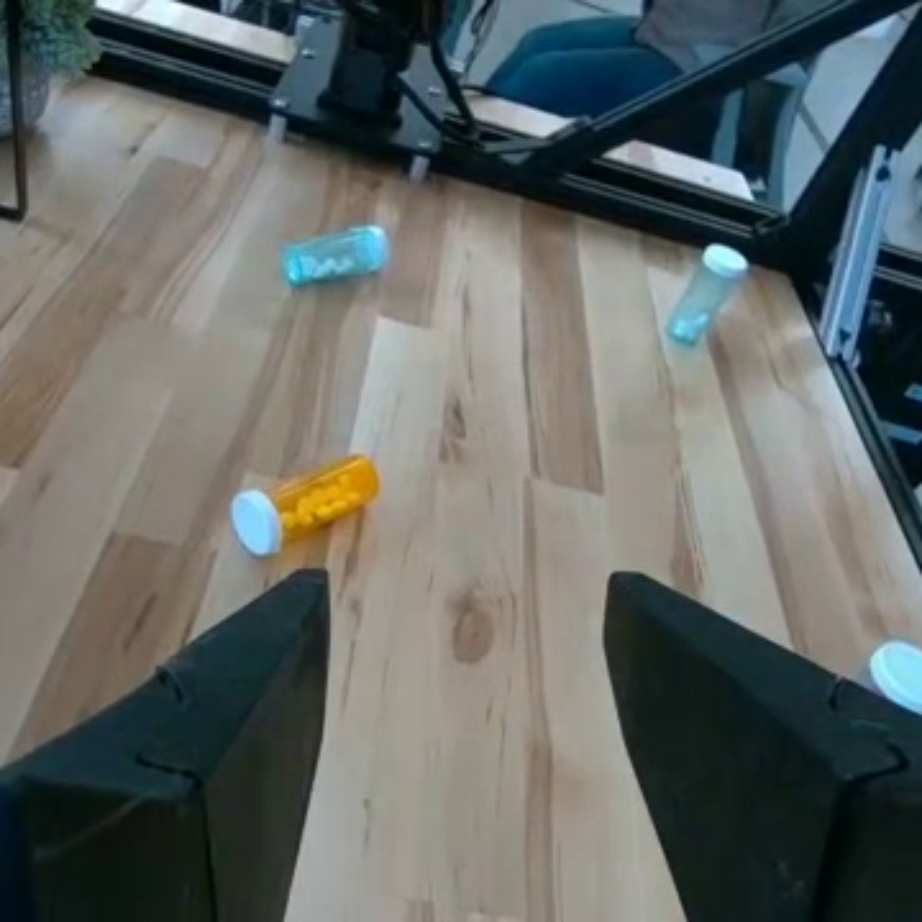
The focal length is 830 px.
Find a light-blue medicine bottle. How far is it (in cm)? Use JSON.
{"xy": [723, 267], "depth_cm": 51.9}
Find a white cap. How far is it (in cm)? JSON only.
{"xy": [257, 523], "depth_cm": 33.9}
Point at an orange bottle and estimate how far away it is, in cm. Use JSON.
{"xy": [326, 495], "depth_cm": 35.9}
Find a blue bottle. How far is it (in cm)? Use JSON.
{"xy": [341, 254], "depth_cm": 49.4}
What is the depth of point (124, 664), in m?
0.299
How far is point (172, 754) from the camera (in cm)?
6.0
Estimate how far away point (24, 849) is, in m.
0.034
